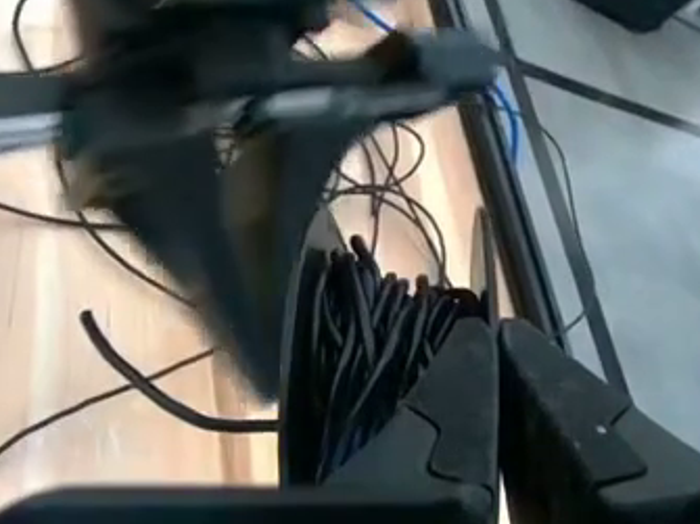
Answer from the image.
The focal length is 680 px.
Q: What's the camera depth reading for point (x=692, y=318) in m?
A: 1.96
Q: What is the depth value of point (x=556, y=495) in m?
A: 0.07
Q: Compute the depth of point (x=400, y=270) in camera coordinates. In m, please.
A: 0.40
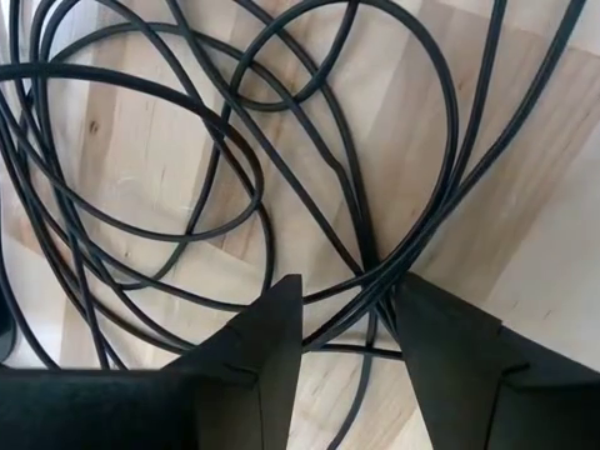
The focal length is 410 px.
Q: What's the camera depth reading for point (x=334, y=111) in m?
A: 0.09
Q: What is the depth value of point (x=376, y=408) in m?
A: 0.11
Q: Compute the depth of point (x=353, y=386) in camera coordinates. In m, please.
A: 0.12
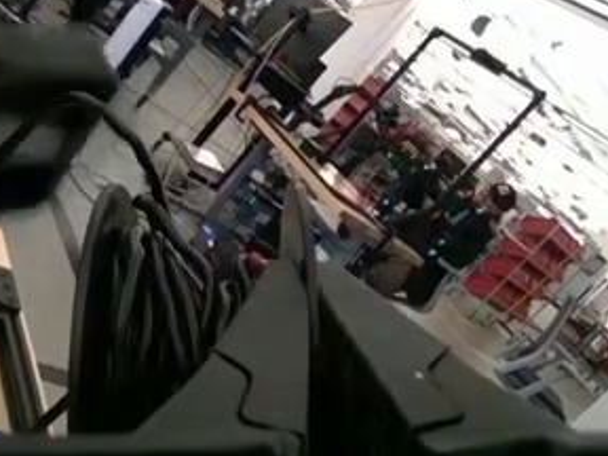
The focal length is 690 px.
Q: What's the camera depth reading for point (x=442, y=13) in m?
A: 4.81
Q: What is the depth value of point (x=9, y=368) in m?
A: 0.58
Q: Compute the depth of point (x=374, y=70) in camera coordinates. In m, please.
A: 4.09
